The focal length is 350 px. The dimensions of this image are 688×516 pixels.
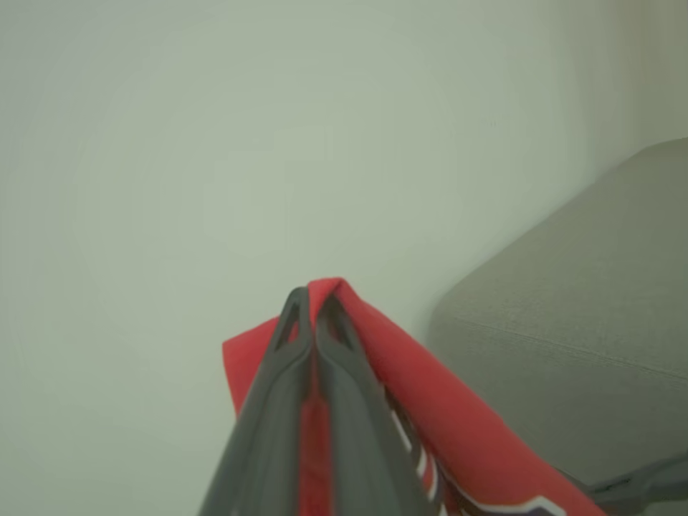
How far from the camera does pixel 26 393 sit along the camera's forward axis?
435mm

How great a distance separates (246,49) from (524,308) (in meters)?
0.60

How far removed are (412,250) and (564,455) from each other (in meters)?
0.41

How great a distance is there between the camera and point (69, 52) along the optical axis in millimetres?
418

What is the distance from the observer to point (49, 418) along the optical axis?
1.477 ft

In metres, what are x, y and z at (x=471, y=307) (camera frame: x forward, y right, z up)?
(0.640, 0.225, -0.087)

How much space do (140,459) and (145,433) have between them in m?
0.04

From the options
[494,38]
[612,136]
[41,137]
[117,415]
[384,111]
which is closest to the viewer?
[41,137]

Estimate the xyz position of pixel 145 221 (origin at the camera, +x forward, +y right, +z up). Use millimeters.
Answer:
(491, -289, 54)

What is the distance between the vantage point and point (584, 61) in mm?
1005

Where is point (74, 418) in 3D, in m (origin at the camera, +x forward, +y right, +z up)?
(0.466, -0.381, -0.229)

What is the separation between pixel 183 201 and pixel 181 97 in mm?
155

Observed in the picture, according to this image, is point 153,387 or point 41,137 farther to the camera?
point 153,387

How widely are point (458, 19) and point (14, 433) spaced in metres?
1.06

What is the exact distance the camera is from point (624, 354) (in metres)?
0.44

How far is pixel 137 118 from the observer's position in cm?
47.0

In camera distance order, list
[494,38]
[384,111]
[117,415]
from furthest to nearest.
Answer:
[494,38]
[384,111]
[117,415]

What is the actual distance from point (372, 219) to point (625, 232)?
44.7 cm

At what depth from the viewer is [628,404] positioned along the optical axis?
0.43 meters

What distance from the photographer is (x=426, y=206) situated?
75.4cm

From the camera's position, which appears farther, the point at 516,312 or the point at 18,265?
the point at 516,312

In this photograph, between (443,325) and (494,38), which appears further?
(494,38)

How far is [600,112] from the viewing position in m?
1.07
